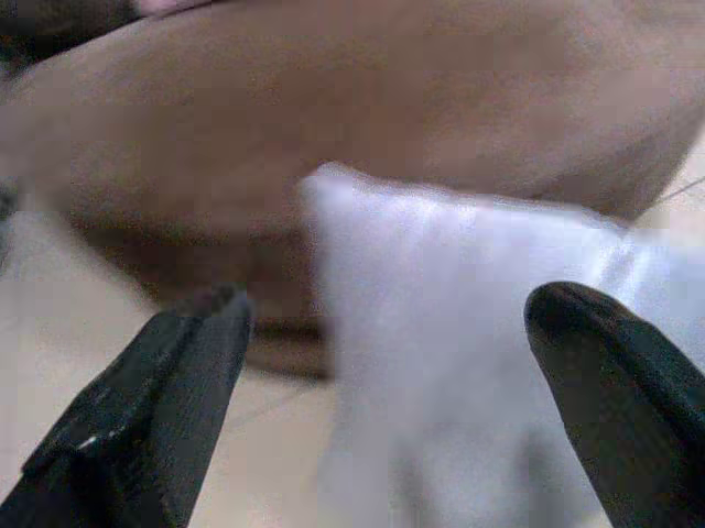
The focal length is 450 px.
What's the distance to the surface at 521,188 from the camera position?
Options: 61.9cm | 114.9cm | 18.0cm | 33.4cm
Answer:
33.4cm
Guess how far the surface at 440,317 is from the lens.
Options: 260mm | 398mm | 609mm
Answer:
260mm
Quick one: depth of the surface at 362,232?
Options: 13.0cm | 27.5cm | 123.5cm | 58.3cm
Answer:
27.5cm
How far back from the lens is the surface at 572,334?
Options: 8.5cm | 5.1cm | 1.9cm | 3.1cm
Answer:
8.5cm
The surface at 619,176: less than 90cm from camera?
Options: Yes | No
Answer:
Yes
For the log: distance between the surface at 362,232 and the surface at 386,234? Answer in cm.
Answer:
1.4cm
